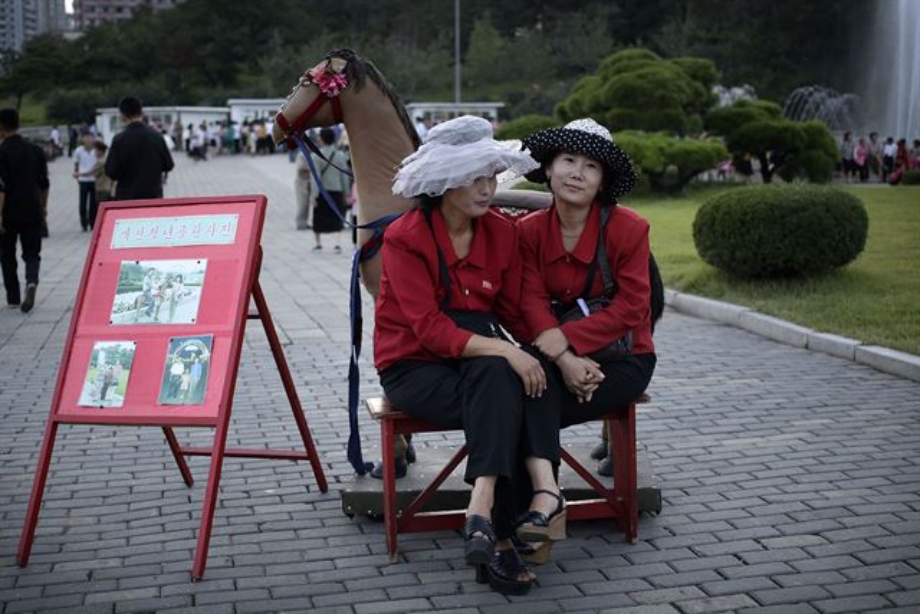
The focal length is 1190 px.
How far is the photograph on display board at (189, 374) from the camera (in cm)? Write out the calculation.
Opposite edges: (192, 336), (180, 405)
Real size ≈ 29.8 cm
Size in the image = √((192 − 180)² + (405 − 336)²) = 70 px
Distance = focal length × real size ÷ size in the image = 1190 × 29.8 ÷ 70 = 506.6 cm
